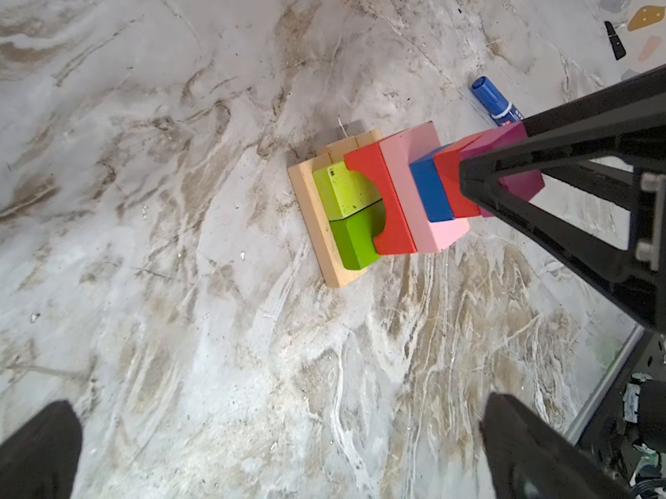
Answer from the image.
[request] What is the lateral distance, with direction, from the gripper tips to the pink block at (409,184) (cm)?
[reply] right: 6.5 centimeters
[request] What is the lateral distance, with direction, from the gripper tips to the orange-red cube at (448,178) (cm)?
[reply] right: 7.8 centimeters
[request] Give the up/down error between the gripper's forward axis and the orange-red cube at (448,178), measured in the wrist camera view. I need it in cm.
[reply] up: 0.5 centimeters
